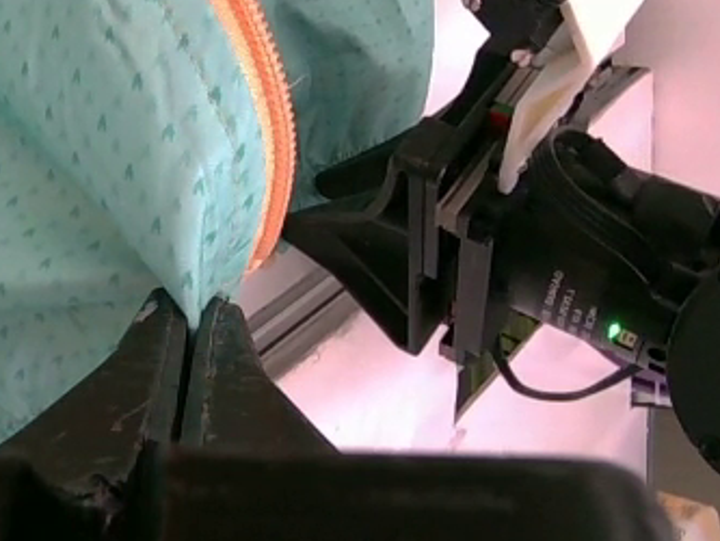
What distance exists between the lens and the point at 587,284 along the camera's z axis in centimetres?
26.3

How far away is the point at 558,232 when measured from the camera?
10.27 inches

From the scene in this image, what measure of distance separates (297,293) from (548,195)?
15.0 centimetres

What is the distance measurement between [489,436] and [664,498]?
0.502 meters

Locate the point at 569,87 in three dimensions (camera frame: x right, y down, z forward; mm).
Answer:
(56, -50, 238)

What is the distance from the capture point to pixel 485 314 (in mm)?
287

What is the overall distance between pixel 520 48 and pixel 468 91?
0.113ft

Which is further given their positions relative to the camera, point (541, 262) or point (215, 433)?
point (541, 262)

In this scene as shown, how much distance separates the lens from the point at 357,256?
322 mm

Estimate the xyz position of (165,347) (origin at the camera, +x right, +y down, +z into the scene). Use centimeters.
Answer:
(-2.6, 1.0, 11.3)

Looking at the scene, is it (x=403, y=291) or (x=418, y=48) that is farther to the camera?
(x=418, y=48)

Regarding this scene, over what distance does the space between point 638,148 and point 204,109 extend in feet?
2.313

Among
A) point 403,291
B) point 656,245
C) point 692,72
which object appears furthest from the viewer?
point 692,72

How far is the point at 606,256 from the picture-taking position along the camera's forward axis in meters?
0.256

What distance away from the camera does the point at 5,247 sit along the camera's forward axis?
0.605ft

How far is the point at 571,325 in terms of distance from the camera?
0.898 ft

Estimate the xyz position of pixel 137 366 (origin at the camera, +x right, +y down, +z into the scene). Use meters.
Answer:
(-0.028, 0.012, 0.105)

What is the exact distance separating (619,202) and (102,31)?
0.559 feet

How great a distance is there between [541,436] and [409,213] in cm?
45.2

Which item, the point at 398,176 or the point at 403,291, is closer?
the point at 398,176

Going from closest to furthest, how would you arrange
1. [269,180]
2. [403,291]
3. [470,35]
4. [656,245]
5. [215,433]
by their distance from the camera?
[215,433] → [269,180] → [656,245] → [403,291] → [470,35]

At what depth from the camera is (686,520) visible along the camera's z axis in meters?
0.973

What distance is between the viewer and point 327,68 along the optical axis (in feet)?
1.175
